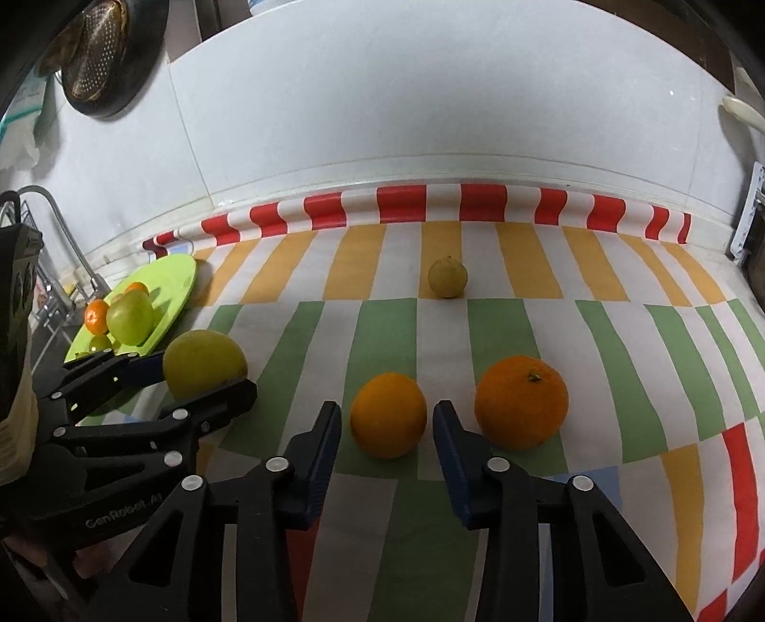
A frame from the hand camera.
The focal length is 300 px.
the small tan fruit at x=447, y=275 grip opening	1.0 inches
the small tan fruit at x=447, y=275 camera range	7.2 inches
the lime green plate camera distance	10.2 inches
